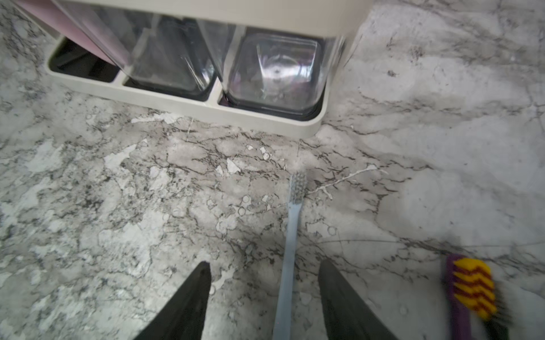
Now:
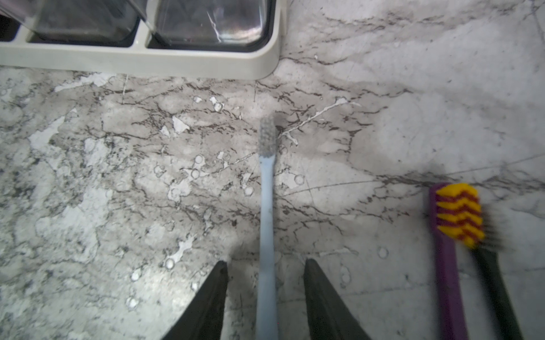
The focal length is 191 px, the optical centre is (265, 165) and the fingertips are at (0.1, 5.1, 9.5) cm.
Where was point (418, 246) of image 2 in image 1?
[436, 309]
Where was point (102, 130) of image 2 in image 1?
[166, 161]
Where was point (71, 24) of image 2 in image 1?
[159, 76]
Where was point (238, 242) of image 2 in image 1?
[274, 279]
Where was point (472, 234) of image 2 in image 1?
[486, 307]
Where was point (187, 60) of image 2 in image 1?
[248, 118]
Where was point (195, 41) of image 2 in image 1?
[257, 104]
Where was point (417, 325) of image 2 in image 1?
out of view
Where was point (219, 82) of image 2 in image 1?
[269, 135]
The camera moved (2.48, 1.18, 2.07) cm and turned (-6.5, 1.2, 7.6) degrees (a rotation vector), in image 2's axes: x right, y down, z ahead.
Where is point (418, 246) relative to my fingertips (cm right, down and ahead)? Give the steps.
Match in image 1: (436, 309)
Lens distortion: small, but non-square pixels can throw off triangulation
Estimated depth ≈ 9.4 cm
Right of the camera ≈ 7.6 cm
Down from the camera ≈ 3.7 cm
From the fingertips = (right, down, depth) − fingertips = (7.6, 3.7, 9.4) − (0.1, 5.1, 9.5) = (7.5, -1.4, -0.1) cm
If I closed now, would that point be between the fingertips? no
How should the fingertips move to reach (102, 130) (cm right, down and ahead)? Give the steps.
Match in image 1: (166, 161)
Lens distortion: small
With the camera's turn undone = (166, 161) rotated by (6.5, -1.2, -7.6) degrees = (159, 153)
Shift in x = 159 − 102 = 57 px
Pixels from centre = 159 − 265 = -106 px
Depth = (focal length × move right − pixels from centre × move ahead) / shift = (191 × 2.48 − (-106) × 2.07) / 57 = (473.68 − (-219.42)) / 57 = 693.1 / 57 = 12.2 cm
Right of the camera = (x − centre x) × depth / focal length = (102 − 265) × 12.2 / 191 = -10.4 cm
Down from the camera = (y − centre y) × depth / focal length = (130 − 165) × 12.2 / 191 = -2.2 cm
From the fingertips = (right, down, depth) − fingertips = (-10.4, -2.2, 12.2) − (0.1, 5.1, 9.5) = (-10.5, -7.3, 2.7) cm
If I closed now, would that point be between the fingertips? no
